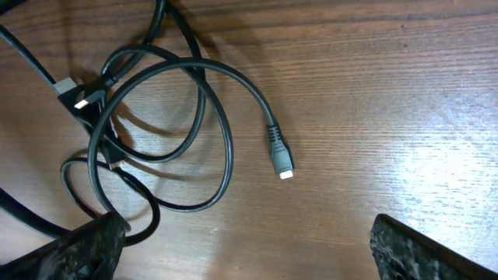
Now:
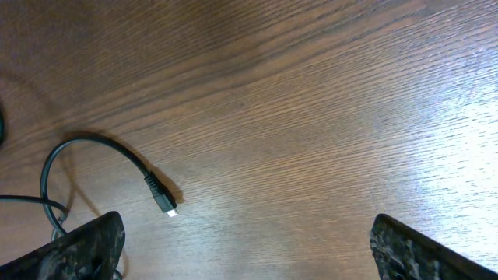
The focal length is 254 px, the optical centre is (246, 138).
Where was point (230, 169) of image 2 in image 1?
[340, 124]
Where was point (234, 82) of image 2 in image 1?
[413, 13]
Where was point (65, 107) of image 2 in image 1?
out of view
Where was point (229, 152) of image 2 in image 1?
[350, 103]
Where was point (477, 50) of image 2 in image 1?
out of view
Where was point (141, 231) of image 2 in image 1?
[176, 174]
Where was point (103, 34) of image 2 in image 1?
out of view
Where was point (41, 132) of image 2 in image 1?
[90, 12]
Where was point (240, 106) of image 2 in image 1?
[402, 47]
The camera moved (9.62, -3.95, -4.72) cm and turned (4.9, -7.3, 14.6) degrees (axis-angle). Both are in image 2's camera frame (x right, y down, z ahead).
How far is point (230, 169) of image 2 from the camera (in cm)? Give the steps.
In image 1: (340, 124)
Lens distortion: small
With the camera's turn undone = (340, 124) rotated by (-4.9, 7.3, -14.6) degrees = (374, 117)
Disparity in x = 374 - 230 = 144 px
Pixels from centre = 374 - 246 = 128 px
Depth = (focal length * move right - pixels from centre * move ahead) / disparity = (254 * 9.62 - 128 * (-4.72)) / 144 = (2443.48 - (-604.16)) / 144 = 3047.64 / 144 = 21.2 cm
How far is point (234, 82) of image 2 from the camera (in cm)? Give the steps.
In image 1: (413, 13)
Lens distortion: small
With the camera's turn undone = (413, 13) rotated by (-4.9, 7.3, -14.6) degrees = (417, -14)
Disparity in x = 417 - 234 = 183 px
Pixels from centre = 417 - 246 = 171 px
Depth = (focal length * move right - pixels from centre * move ahead) / disparity = (254 * 9.62 - 171 * (-4.72)) / 183 = (2443.48 - (-807.12)) / 183 = 3250.6 / 183 = 17.8 cm
